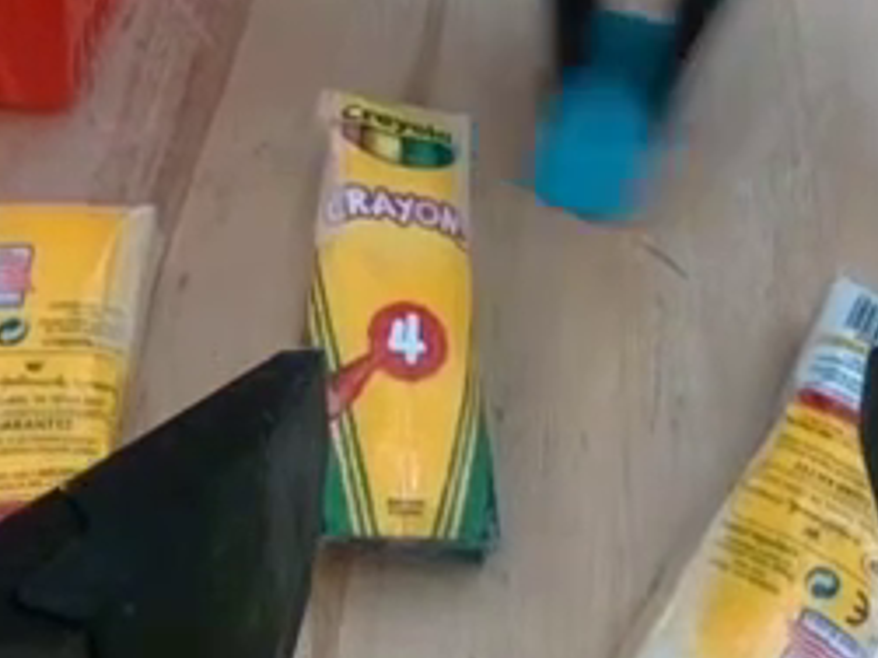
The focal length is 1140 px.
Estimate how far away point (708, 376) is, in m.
0.232
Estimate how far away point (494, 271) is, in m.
0.241
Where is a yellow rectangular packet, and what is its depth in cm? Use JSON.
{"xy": [390, 292], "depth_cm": 20.7}
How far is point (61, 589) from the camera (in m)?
0.062
